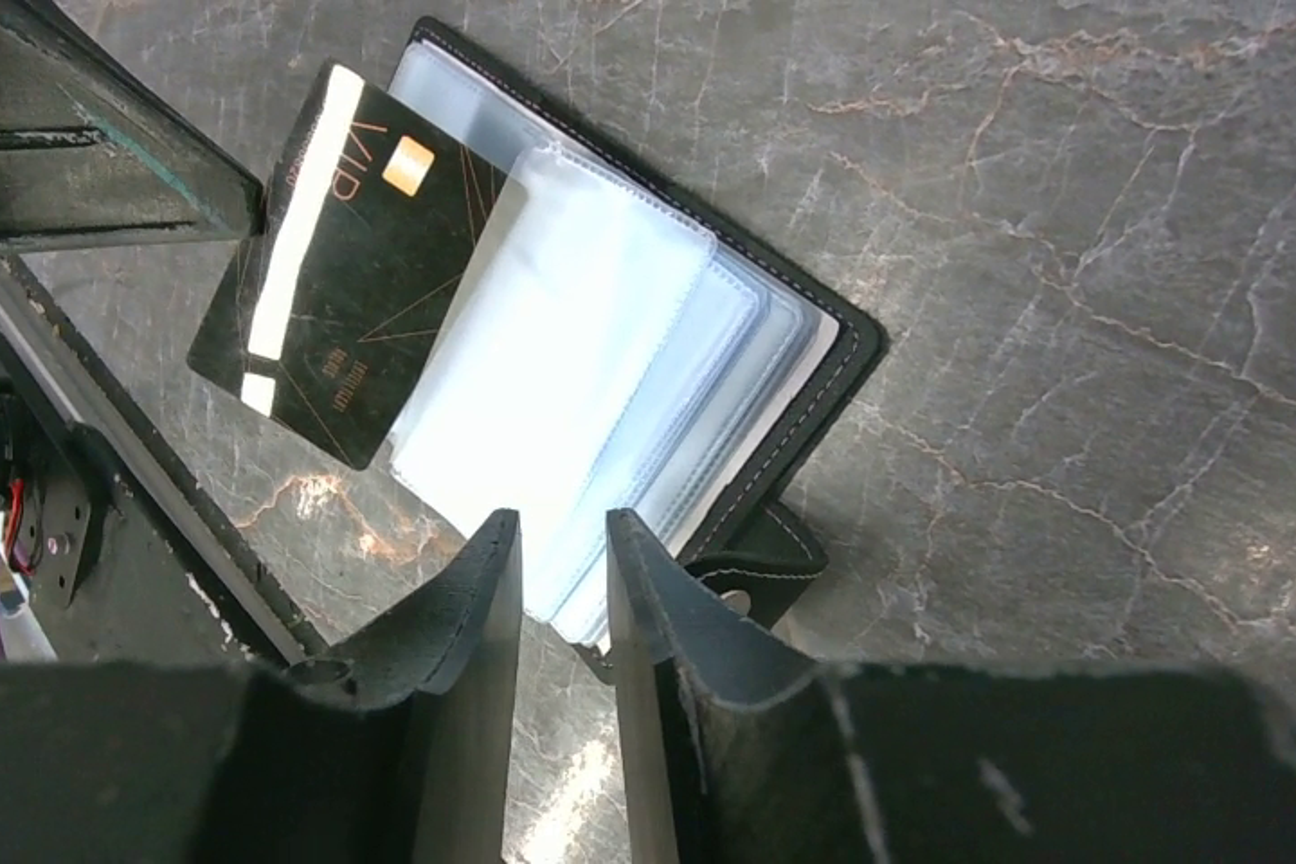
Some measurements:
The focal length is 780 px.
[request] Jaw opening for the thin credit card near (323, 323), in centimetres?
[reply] 4.5 cm
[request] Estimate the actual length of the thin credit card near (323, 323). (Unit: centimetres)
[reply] 8.2 cm
